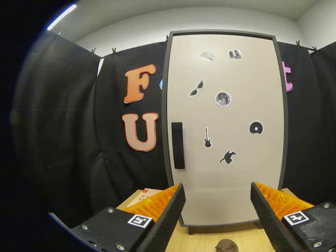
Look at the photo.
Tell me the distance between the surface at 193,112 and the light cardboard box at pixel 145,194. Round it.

64 centimeters.

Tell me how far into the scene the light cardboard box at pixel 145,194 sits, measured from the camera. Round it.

73 centimeters.

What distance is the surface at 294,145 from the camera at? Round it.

74 centimeters.

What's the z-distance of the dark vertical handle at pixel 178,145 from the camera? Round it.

36 centimeters.

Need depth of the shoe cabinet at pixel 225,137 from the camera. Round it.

34 centimeters.

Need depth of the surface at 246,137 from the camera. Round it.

32 centimeters.

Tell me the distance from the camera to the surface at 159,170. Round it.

95 centimeters.

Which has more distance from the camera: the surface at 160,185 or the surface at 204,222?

The surface at 160,185.

